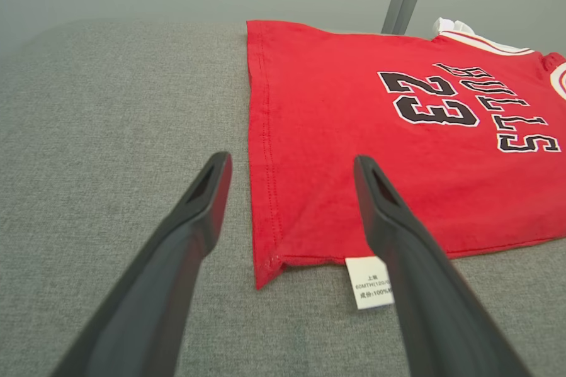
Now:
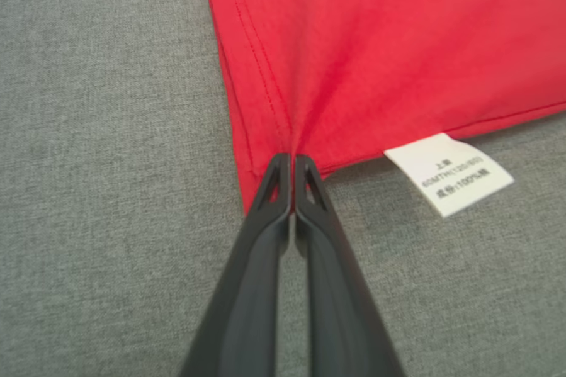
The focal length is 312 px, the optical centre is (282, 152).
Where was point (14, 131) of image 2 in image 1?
[99, 192]
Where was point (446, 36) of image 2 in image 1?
[411, 173]
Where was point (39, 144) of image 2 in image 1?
[115, 203]
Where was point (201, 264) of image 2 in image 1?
[208, 311]
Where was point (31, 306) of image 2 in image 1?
[79, 318]
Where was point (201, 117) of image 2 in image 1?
[229, 204]
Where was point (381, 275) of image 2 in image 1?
[343, 346]
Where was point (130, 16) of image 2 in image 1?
[194, 129]
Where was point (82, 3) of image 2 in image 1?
[164, 115]
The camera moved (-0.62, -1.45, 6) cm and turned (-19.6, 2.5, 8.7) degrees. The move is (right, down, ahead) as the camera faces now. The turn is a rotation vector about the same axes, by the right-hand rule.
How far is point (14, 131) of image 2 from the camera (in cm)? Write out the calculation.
Match in image 1: (99, 192)
Lens distortion: too large to triangulate
Depth by eye ≈ 13.9 cm
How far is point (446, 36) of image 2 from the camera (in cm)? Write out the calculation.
Match in image 1: (411, 173)
Lens distortion: small
Corrected for the turn = (411, 173) rotated by (19.6, -2.5, -8.7) degrees = (394, 45)
Disparity in x = 394 − 446 = -52 px
Pixels from centre = 394 − 282 = 112 px
Depth = (focal length × move right − pixels from centre × move ahead) / disparity = (312 × (-0.62) − 112 × 6) / (-52) = (-193.44 − 672) / (-52) = -865.44 / (-52) = 16.6 cm
